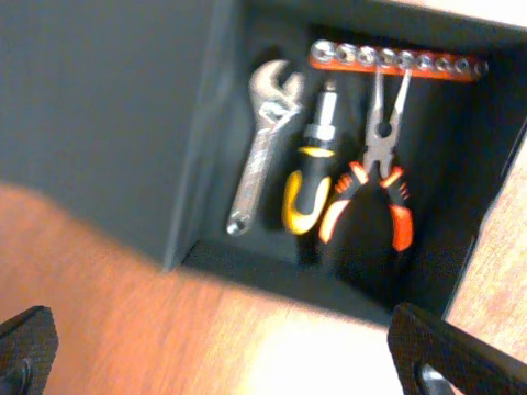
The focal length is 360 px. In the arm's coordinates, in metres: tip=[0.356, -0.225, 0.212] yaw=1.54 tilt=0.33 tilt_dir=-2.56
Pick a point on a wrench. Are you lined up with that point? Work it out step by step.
Wrench: at (273, 98)
Where the gripper would land: (272, 190)
Offset right in the picture: about -0.001 m
Offset up in the picture: about 0.077 m
Picture right, in the arm's axes = (cos(yaw), sin(yaw)) = (cos(1.54), sin(1.54)) = (0.031, 1.000)
Picture up, in the arm's axes = (-sin(yaw), cos(yaw)) = (-1.000, 0.031)
Move = offset right * picture right + offset up * picture up = -0.001 * (0.031, 1.000) + 0.077 * (-1.000, 0.031) = (-0.077, 0.001) m
Goal = tip + move = (0.356, -0.225) + (-0.077, 0.001) = (0.279, -0.224) m
Length of the move = sqrt((-0.077)^2 + 0.001^2) = 0.077 m
Lined up (within 0.02 m)? 0.077 >= 0.02, so no
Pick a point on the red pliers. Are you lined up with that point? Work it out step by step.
Red pliers: at (381, 144)
Where the gripper would land: (272, 190)
Offset right in the picture: about 0.081 m
Offset up in the picture: about 0.043 m
Picture right, in the arm's axes = (cos(yaw), sin(yaw)) = (cos(1.54), sin(1.54)) = (0.031, 1.000)
Picture up, in the arm's axes = (-sin(yaw), cos(yaw)) = (-1.000, 0.031)
Move = offset right * picture right + offset up * picture up = 0.081 * (0.031, 1.000) + 0.043 * (-1.000, 0.031) = (-0.040, 0.082) m
Goal = tip + move = (0.356, -0.225) + (-0.040, 0.082) = (0.316, -0.143) m
Length of the move = sqrt((-0.040)^2 + 0.082^2) = 0.091 m
Lined up (within 0.02 m)? 0.091 >= 0.02, so no
